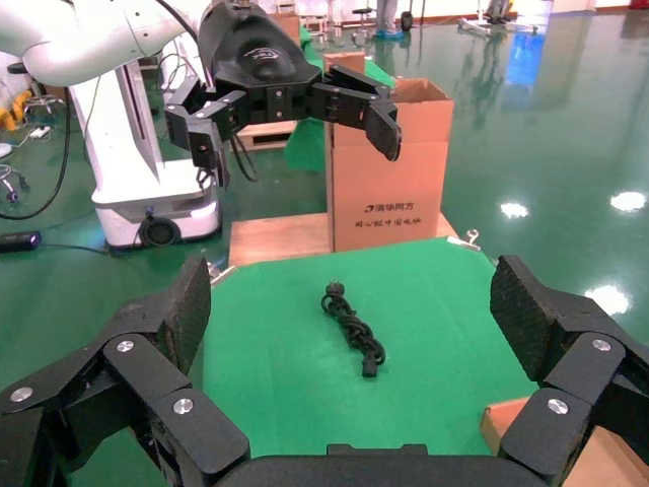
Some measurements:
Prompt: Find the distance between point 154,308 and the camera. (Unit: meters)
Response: roughly 0.114 meters

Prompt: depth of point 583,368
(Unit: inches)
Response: roughly 3.6 inches

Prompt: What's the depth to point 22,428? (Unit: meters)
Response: roughly 0.078 meters

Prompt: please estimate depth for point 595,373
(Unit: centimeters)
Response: roughly 8.8 centimeters

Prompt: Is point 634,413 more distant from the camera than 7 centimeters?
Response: yes

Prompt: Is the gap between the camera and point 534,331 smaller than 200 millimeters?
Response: yes

